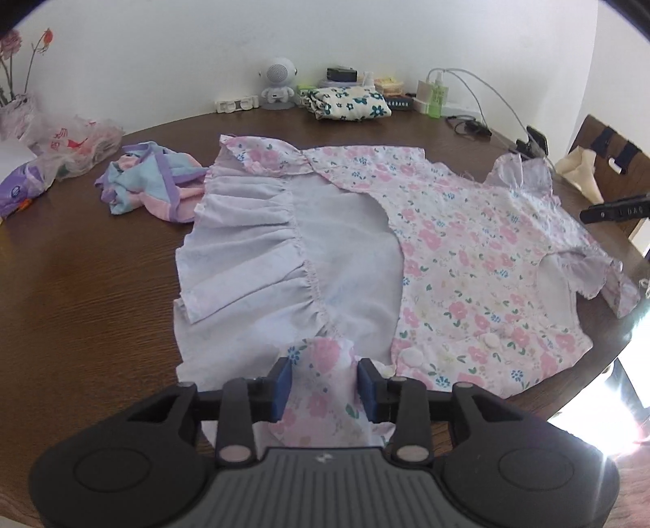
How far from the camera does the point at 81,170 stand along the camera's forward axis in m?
0.399

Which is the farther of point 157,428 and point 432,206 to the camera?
point 432,206

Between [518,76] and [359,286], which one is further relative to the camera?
[518,76]

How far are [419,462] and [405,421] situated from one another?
18mm

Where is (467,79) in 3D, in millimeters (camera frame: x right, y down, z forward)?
(431, -650, 669)

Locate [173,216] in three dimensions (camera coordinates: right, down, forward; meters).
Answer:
(-0.157, -0.080, 0.278)

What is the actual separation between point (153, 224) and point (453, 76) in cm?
88.1

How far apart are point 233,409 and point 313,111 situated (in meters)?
0.613

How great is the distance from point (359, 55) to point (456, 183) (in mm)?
520

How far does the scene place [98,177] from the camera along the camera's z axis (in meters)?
0.386

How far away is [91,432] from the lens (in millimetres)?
54

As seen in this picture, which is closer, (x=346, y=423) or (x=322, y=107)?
(x=346, y=423)

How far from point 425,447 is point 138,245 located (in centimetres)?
30.5

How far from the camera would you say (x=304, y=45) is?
0.538m

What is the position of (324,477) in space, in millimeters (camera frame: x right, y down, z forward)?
(0, 37, 52)

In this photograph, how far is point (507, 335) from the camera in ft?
0.650

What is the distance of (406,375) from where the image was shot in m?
0.168

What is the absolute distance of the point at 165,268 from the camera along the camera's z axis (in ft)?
0.793

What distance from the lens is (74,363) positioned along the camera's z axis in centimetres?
17.2

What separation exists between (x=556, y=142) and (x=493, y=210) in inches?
44.74

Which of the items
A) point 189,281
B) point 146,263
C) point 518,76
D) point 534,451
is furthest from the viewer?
point 518,76

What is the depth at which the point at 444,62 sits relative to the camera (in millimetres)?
623

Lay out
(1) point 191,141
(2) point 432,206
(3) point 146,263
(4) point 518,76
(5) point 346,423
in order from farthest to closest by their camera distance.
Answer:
(4) point 518,76
(1) point 191,141
(2) point 432,206
(3) point 146,263
(5) point 346,423
